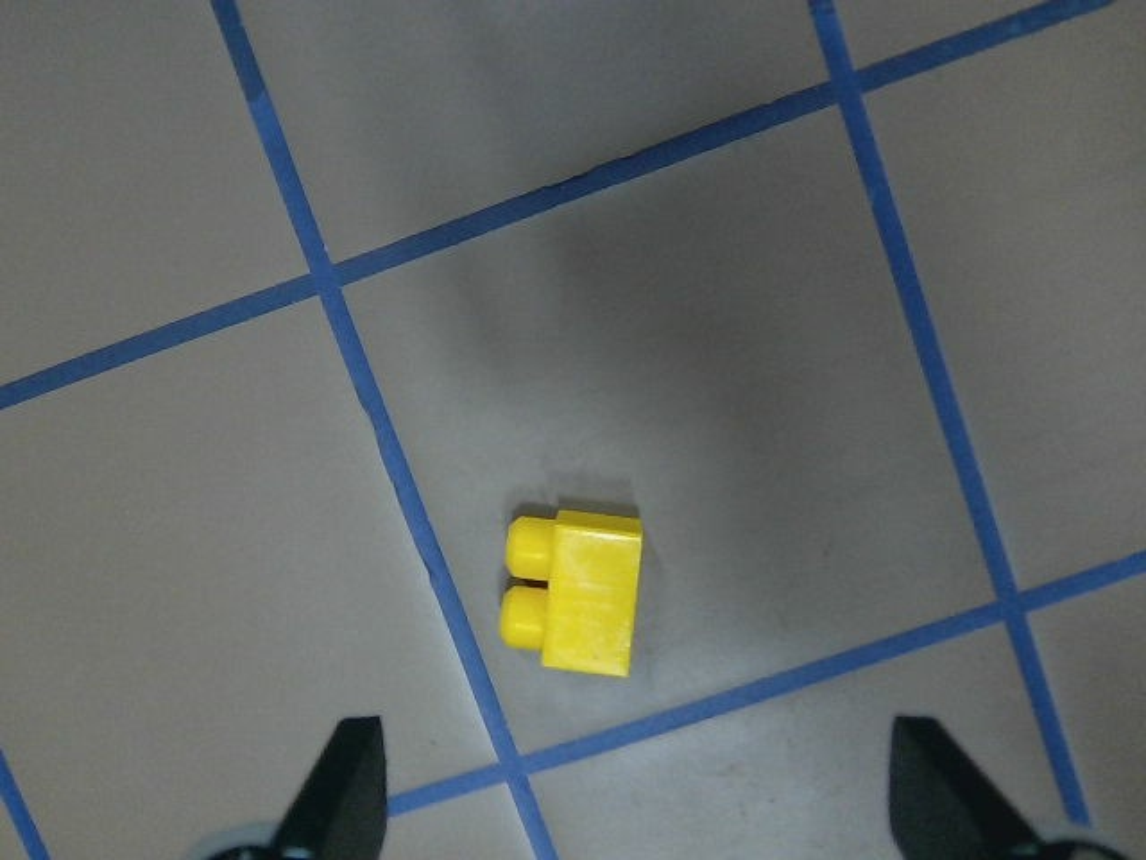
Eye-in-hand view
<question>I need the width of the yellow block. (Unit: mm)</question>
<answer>54 millimeters.</answer>
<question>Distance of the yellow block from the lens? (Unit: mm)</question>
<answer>347 millimeters.</answer>
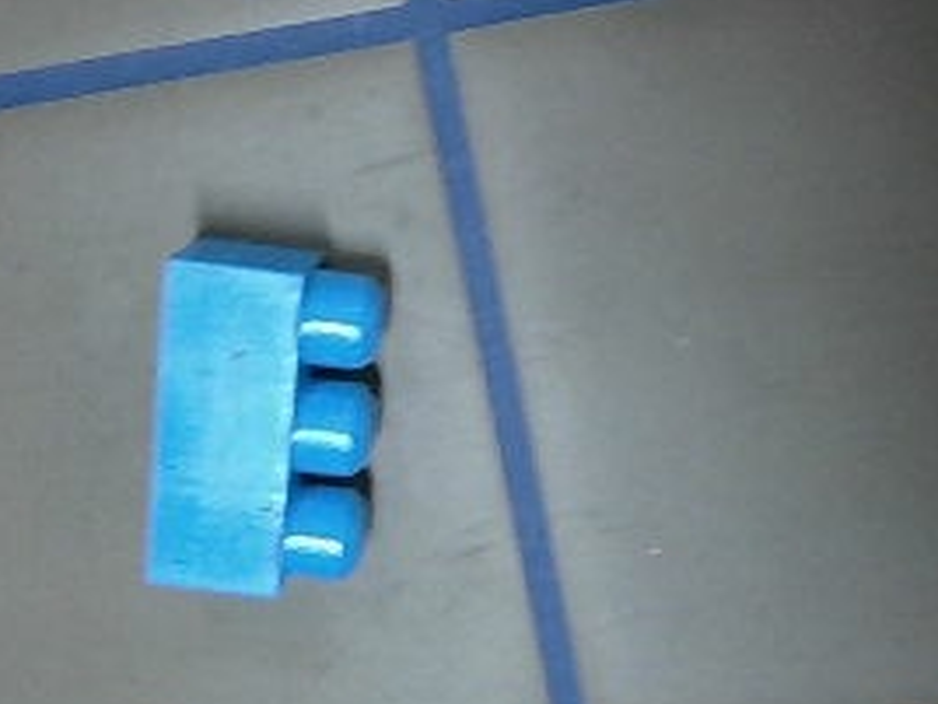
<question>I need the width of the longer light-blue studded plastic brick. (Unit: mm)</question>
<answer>57 millimeters.</answer>
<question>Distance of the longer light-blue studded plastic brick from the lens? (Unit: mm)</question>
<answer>438 millimeters.</answer>
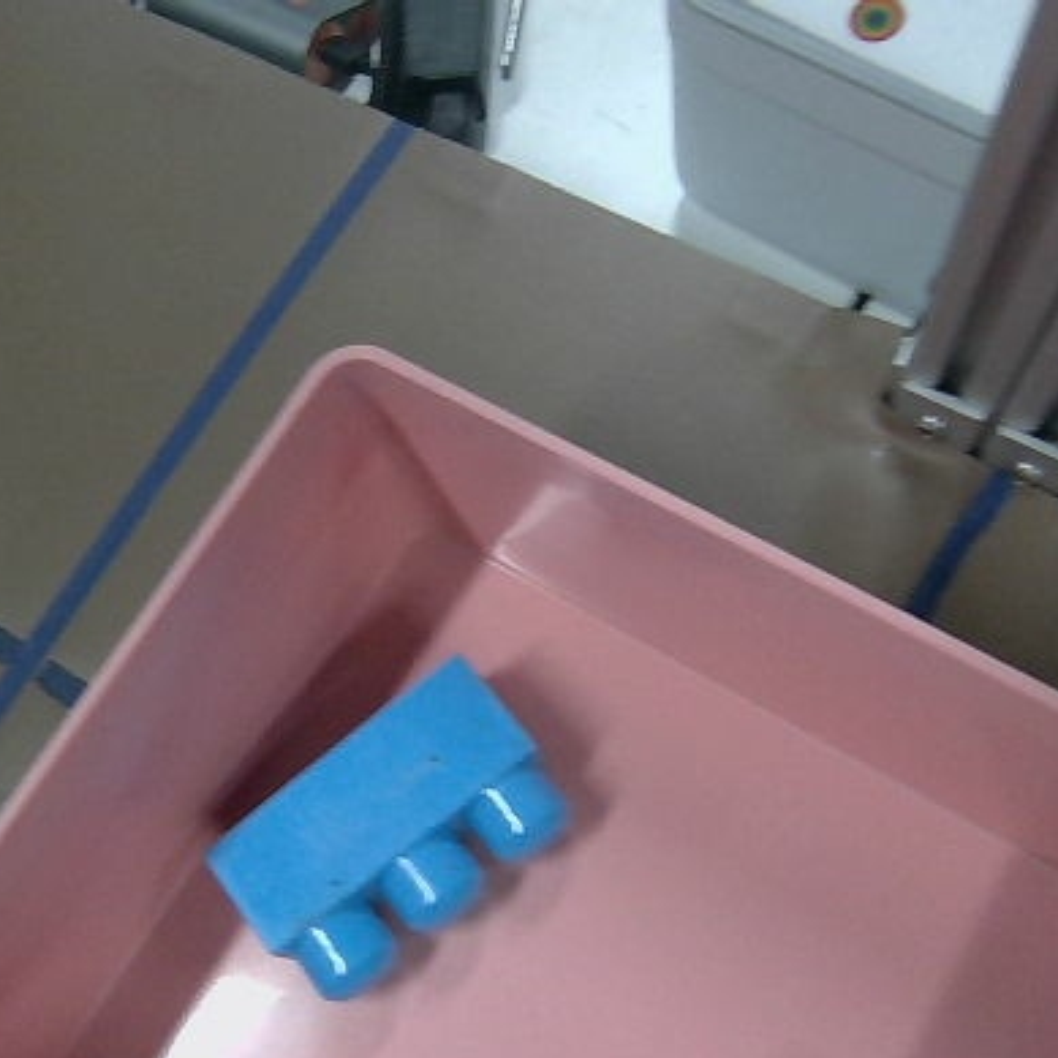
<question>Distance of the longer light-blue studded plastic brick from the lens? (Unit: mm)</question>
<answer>356 millimeters.</answer>
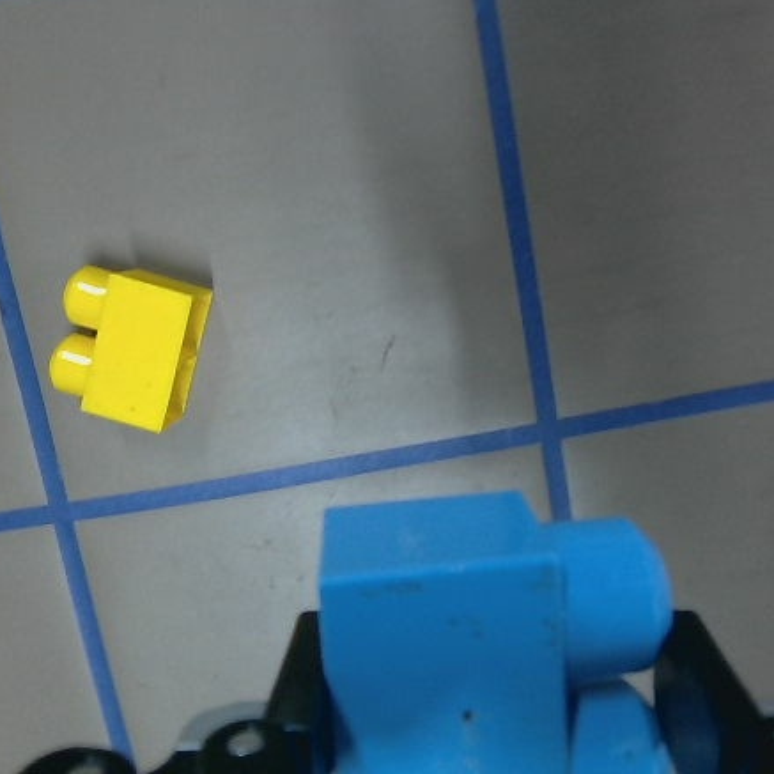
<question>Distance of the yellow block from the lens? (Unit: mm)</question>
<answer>370 millimeters.</answer>
